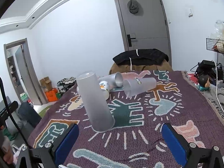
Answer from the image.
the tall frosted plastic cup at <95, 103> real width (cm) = 6.4
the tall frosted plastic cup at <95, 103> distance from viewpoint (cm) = 26.5
